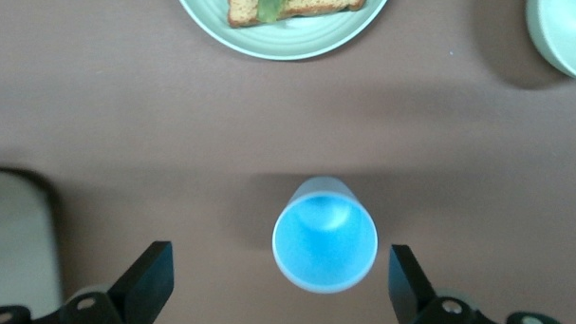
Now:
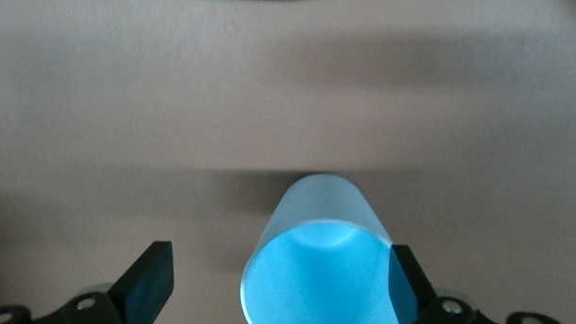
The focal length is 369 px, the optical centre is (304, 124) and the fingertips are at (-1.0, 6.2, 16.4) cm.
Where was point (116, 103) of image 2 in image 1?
[184, 126]
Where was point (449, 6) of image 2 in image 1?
[404, 66]
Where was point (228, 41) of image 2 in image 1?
[261, 87]
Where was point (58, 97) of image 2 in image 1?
[145, 123]
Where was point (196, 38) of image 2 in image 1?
[241, 85]
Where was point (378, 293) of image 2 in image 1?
[360, 250]
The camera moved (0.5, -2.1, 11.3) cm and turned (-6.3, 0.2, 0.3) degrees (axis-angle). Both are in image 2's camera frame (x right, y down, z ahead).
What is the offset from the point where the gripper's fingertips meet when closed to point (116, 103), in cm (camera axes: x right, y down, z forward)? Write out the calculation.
Match in image 1: (184, 126)
Lens distortion: small
With the camera's turn undone = (184, 126) rotated by (6.3, -0.2, -0.3) degrees = (182, 86)
Disparity in x = 182 - 116 = 66 px
Pixels from centre = 182 - 304 = -122 px
Depth = (focal length · move right - pixels from centre · move ahead) / disparity = (369 · 0.5 - (-122) · 11.3) / 66 = (184.5 - (-1378.6)) / 66 = 1563.1 / 66 = 23.7 cm
Right of the camera ≈ -12.3 cm
Down from the camera ≈ -1.4 cm
Offset = (right, down, depth) - fingertips = (-12.3, -1.4, 23.7) - (-1.0, 6.2, 16.4) = (-11.3, -7.6, 7.3) cm
Is that point where the fingertips would close? no
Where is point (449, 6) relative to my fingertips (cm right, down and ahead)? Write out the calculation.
Match in image 1: (404, 66)
Lens distortion: small
With the camera's turn undone = (404, 66) rotated by (6.3, -0.2, -0.3) degrees = (405, 23)
Disparity in x = 405 - 449 = -44 px
Pixels from centre = 405 - 304 = 101 px
Depth = (focal length · move right - pixels from centre · move ahead) / disparity = (369 · 0.5 - 101 · 11.3) / (-44) = (184.5 - 1141.3) / (-44) = -956.8 / (-44) = 21.7 cm
Right of the camera = (x - centre x) · depth / focal length = (449 - 304) · 21.7 / 369 = 8.5 cm
Down from the camera = (y - centre y) · depth / focal length = (6 - 124) · 21.7 / 369 = -6.9 cm
Offset = (right, down, depth) - fingertips = (8.5, -6.9, 21.7) - (-1.0, 6.2, 16.4) = (9.5, -13.1, 5.3) cm
Is that point where the fingertips would close? no
